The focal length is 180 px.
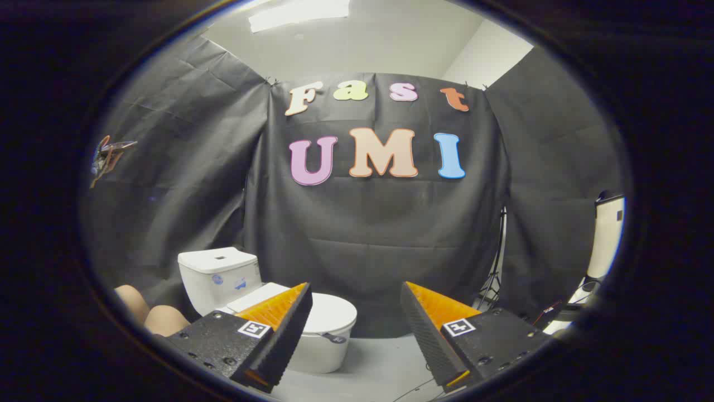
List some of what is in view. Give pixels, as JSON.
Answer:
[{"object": "tank", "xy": [218, 277]}, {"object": "grey floor", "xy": [379, 368]}, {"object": "toilet", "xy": [326, 335]}]

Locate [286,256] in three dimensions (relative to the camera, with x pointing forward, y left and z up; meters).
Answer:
(0.846, 0.395, -0.306)

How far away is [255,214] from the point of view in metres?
0.842

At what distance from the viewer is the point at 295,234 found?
862 millimetres

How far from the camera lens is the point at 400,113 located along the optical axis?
0.892 metres

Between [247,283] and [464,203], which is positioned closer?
[247,283]

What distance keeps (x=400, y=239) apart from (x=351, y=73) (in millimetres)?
1324

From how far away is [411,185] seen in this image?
0.856 meters

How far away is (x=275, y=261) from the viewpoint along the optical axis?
84.5 centimetres

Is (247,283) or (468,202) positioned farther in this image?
(468,202)

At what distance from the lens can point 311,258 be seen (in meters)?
0.838

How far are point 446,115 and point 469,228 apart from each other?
0.755 meters

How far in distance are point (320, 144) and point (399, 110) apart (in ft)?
1.680

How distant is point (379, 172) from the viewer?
874mm

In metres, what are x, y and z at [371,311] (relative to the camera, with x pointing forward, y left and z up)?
(0.801, -0.052, -0.649)

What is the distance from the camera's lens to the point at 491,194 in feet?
2.640

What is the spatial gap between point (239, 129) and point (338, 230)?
36.26 inches
